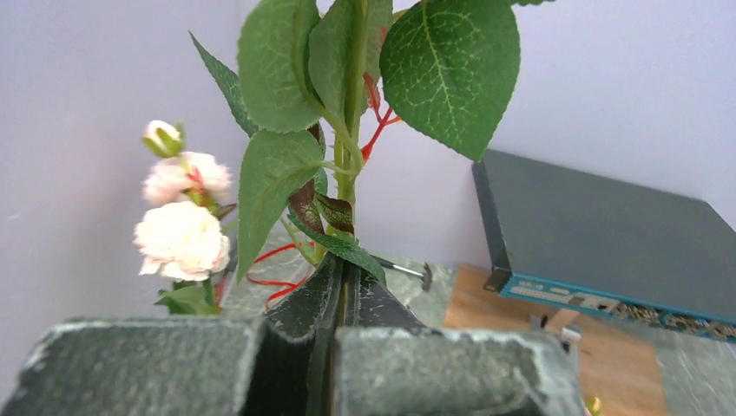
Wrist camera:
- So how far away from us is point (594, 111) in this picture? Write numbers in words.
- six hundred two millimetres
- Less than 400 millimetres between the lens and point (591, 237)? True or false?
- false
- Would you say point (594, 47) is behind point (19, 212), depth-wise, from the camera's view? True or false?
- true
